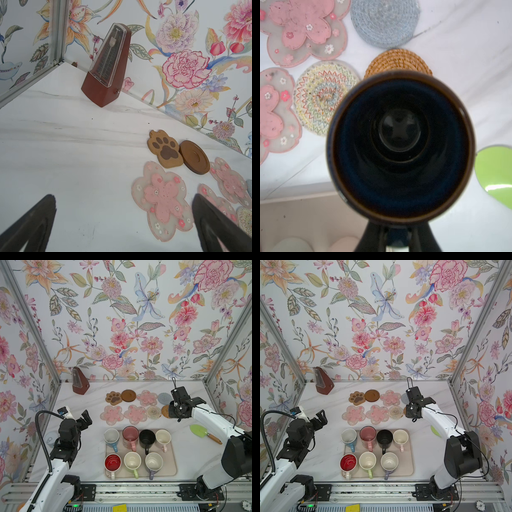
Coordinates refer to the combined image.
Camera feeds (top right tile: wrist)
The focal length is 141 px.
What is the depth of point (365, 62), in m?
0.217
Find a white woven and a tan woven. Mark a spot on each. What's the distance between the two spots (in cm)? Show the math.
White woven: pixel (324, 96), depth ~ 21.1 cm
Tan woven: pixel (399, 60), depth ~ 21.3 cm
Difference across the image ~ 12.3 cm
Depth difference = 21.3 - 21.1 = 0.2 cm
Straight-line distance = sqrt(difference across the image**2 + depth difference**2) = sqrt(12.3**2 + 0.2**2) = 12.3 cm
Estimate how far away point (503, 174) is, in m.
0.211
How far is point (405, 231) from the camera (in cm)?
7.2
